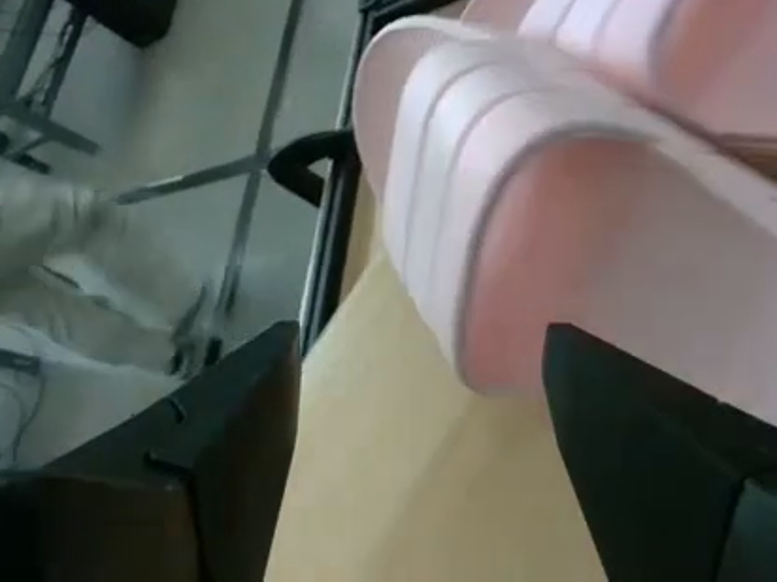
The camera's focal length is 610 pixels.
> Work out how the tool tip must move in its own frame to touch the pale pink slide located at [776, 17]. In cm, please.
11.3 cm to the right / 5.9 cm up / 10.5 cm forward
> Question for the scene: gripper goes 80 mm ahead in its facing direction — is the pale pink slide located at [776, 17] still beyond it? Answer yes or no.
Yes
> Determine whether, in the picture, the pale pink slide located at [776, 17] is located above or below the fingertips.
Above
